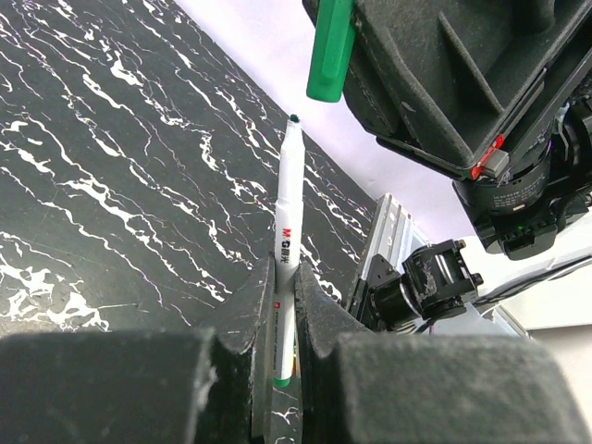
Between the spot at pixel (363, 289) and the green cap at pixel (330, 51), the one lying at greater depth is the spot at pixel (363, 289).
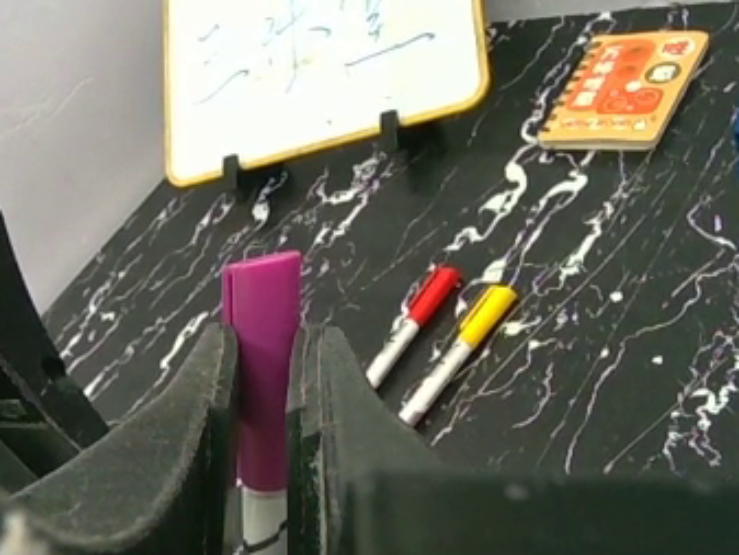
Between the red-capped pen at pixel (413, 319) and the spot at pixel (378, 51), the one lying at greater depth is the spot at pixel (378, 51).
